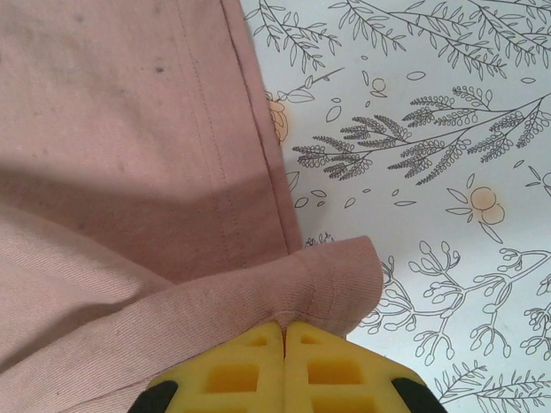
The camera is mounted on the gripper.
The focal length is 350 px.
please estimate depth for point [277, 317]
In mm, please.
99 millimeters
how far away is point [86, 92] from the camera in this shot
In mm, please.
165 millimeters
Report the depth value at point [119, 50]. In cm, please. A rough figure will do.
16 centimeters
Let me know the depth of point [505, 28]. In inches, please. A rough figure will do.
6 inches
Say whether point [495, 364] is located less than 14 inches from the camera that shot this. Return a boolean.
true
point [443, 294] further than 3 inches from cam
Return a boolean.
true
